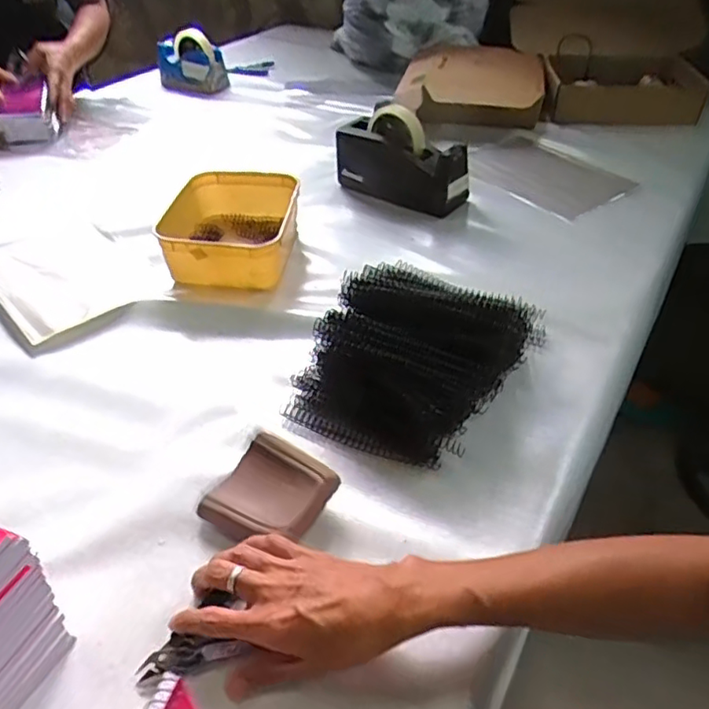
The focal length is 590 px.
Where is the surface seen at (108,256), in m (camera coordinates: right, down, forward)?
(-0.339, -0.135, 0.812)

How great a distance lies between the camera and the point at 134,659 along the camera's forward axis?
1.307ft

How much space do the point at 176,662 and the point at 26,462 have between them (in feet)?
0.832

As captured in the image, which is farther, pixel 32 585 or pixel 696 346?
pixel 696 346

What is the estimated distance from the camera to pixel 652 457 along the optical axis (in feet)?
4.796

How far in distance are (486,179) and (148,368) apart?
0.650 metres

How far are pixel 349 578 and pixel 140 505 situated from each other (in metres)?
0.210

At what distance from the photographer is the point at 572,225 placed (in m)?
0.898

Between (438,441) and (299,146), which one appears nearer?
(438,441)

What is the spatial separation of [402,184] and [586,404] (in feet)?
1.514

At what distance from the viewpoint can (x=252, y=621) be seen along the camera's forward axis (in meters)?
0.364

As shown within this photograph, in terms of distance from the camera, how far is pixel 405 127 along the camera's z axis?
0.859 m

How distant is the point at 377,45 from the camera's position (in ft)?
4.610

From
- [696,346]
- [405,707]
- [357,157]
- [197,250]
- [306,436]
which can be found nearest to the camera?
[405,707]

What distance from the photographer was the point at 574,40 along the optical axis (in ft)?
3.743

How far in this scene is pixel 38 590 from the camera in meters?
0.390

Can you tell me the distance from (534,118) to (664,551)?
1010mm

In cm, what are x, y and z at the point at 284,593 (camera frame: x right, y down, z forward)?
(-4.5, 15.1, 37.4)

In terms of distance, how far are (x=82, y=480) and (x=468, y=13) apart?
4.396 feet

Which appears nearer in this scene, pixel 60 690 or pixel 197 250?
pixel 60 690

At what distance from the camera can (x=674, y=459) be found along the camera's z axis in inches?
57.60

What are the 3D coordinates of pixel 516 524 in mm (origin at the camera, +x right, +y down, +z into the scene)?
(127, 134, 464)

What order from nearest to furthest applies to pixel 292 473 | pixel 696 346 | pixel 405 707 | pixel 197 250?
pixel 405 707 → pixel 292 473 → pixel 197 250 → pixel 696 346
